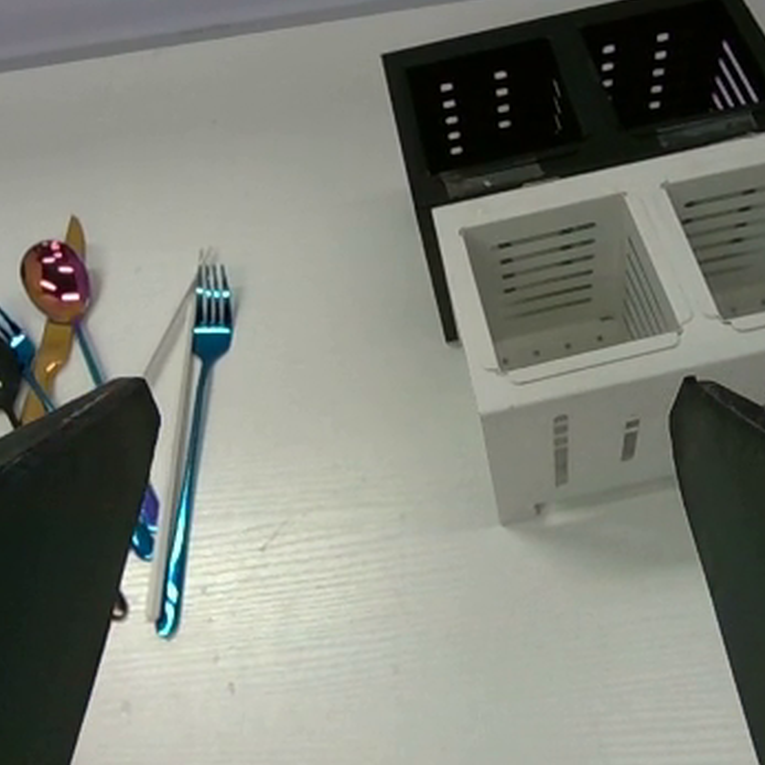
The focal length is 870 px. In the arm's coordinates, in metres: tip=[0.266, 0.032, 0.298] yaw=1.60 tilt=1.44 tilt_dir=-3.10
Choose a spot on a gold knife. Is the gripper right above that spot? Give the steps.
Gold knife: pixel (54, 347)
Going straight down, the gripper lands at: (506, 682)
Gap right in the picture ≈ -0.268 m
Gap up in the picture ≈ 0.195 m
Picture right, in the arm's axes = (cos(yaw), sin(yaw)) = (cos(1.60), sin(1.60)) = (-0.029, 1.000)
Picture up, in the arm's axes = (-sin(yaw), cos(yaw)) = (-1.000, -0.029)
Move = gap right × picture right + gap up × picture up = -0.268 × (-0.029, 1.000) + 0.195 × (-1.000, -0.029) = (-0.187, -0.274) m
Target = tip + move = (0.266, 0.032) + (-0.187, -0.274) = (0.079, -0.242) m
Length of the move = √((-0.187)² + (-0.274)²) = 0.332 m
Lined up (within 0.02 m)? 0.332 ≥ 0.02, so no
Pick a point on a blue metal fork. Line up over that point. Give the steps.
Blue metal fork: pixel (210, 292)
Going straight down, the gripper lands at: (506, 682)
Gap right in the picture ≈ -0.170 m
Gap up in the picture ≈ 0.224 m
Picture right, in the arm's axes = (cos(yaw), sin(yaw)) = (cos(1.60), sin(1.60)) = (-0.029, 1.000)
Picture up, in the arm's axes = (-sin(yaw), cos(yaw)) = (-1.000, -0.029)
Move = gap right × picture right + gap up × picture up = -0.170 × (-0.029, 1.000) + 0.224 × (-1.000, -0.029) = (-0.219, -0.176) m
Target = tip + move = (0.266, 0.032) + (-0.219, -0.176) = (0.047, -0.144) m
Length of the move = √((-0.219)² + (-0.176)²) = 0.281 m
Already lined up (within 0.02 m)? 0.281 ≥ 0.02, so no
